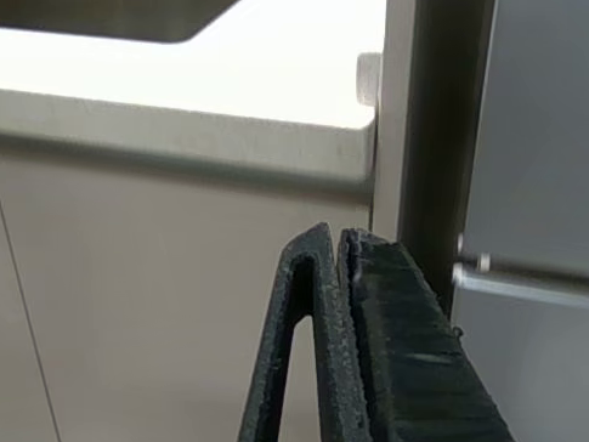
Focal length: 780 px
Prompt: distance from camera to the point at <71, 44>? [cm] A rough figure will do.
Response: 65

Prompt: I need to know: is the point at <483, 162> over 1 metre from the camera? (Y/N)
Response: N.

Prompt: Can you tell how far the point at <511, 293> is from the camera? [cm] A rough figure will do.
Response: 46

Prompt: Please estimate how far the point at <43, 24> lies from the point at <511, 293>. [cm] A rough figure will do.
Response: 89

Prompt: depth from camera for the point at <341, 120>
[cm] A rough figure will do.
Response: 53

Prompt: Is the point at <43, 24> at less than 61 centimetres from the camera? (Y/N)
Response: N.

